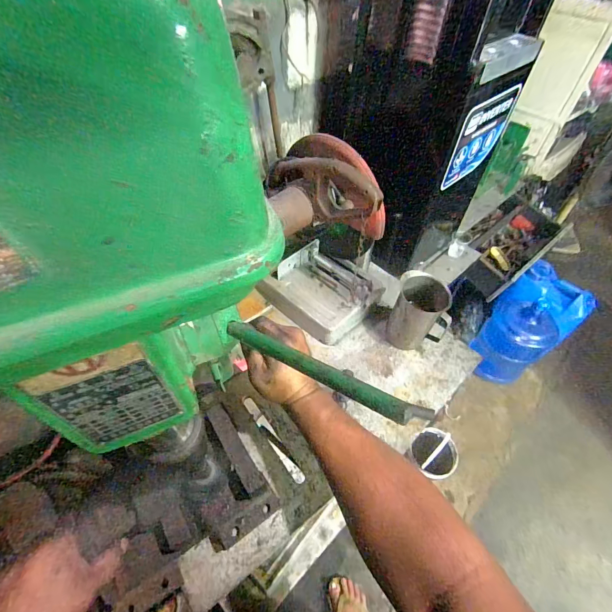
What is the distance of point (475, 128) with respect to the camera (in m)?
0.838

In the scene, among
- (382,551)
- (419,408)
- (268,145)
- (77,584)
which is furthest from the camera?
(268,145)

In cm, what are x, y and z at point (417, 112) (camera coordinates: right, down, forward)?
(28.8, -50.1, 89.9)

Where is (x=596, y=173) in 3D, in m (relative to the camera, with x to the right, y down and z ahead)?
(1.758, -0.801, 2.103)

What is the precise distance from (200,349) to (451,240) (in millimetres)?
1212

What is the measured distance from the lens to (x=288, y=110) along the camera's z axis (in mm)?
1024

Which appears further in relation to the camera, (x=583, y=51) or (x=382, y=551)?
(x=583, y=51)

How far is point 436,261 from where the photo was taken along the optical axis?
4.055 feet

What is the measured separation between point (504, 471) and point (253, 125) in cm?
167.6

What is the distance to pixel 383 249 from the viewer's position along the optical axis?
113.2 centimetres

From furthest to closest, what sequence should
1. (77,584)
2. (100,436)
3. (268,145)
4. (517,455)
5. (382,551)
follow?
(517,455), (268,145), (77,584), (382,551), (100,436)

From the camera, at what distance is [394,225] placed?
108.8cm

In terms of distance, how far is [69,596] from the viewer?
0.350 metres

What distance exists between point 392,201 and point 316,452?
34.07 inches

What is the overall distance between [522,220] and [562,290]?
14.98 inches

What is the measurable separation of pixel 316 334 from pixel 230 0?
2.696 feet

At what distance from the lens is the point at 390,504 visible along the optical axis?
1.086 ft

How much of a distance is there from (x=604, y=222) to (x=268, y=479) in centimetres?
274.8

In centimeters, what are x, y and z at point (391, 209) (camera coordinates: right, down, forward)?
(26.5, -29.9, 108.2)

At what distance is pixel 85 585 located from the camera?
361 millimetres

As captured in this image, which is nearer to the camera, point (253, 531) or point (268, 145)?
point (253, 531)

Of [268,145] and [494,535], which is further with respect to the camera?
[494,535]

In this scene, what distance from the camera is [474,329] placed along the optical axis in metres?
1.810
